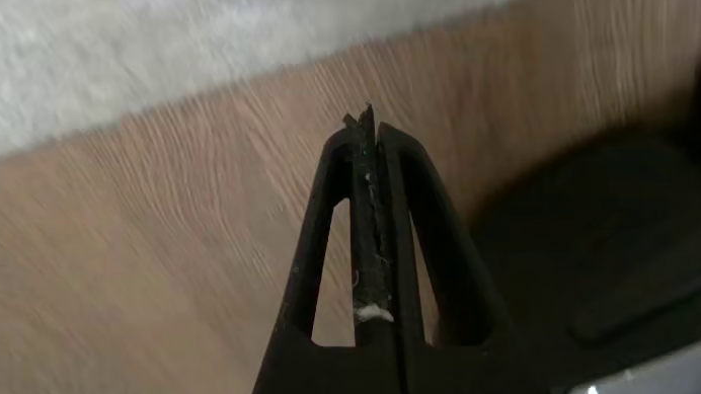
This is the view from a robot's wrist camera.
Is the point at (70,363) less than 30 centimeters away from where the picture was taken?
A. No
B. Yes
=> A
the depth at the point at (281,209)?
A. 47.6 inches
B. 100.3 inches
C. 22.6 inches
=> C
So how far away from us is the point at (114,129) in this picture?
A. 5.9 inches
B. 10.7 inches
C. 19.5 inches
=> C
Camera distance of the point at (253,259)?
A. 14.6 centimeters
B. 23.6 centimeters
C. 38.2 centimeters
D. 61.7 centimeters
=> D
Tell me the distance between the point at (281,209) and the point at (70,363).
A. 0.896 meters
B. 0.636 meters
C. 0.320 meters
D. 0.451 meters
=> C
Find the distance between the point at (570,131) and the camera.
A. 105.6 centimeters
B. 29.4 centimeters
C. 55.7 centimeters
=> C
